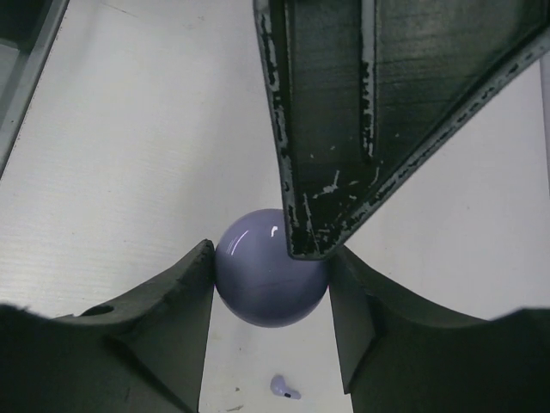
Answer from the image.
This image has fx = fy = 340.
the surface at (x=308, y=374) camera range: 334 mm
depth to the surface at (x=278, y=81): 79 mm
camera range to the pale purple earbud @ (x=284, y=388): 314 mm
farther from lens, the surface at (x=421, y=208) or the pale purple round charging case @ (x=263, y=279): the surface at (x=421, y=208)
